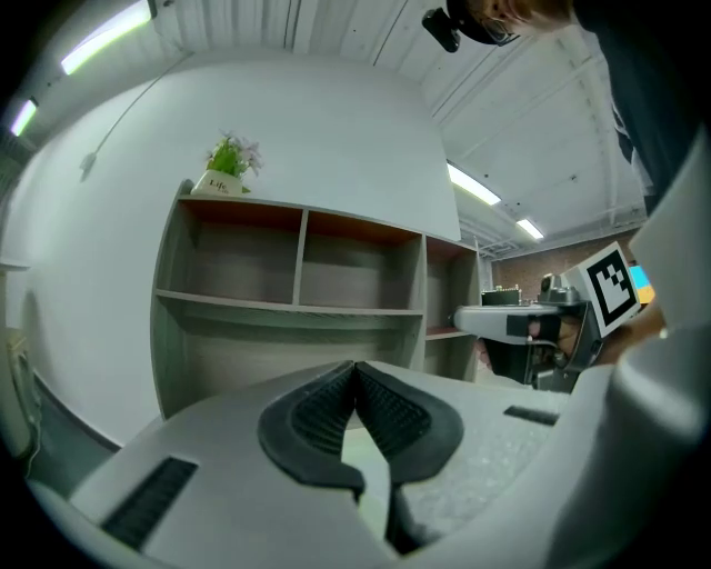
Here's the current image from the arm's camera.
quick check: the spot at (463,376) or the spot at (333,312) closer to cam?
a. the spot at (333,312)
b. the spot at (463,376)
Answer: a.
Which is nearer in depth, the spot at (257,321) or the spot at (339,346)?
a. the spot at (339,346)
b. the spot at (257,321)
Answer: b.
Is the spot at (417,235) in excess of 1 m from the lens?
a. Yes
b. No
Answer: b.
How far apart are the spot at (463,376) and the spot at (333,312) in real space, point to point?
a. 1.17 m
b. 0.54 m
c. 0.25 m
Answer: b.
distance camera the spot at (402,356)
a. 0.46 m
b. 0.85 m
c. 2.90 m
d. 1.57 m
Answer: a.
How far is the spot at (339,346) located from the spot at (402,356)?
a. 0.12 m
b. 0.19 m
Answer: b.
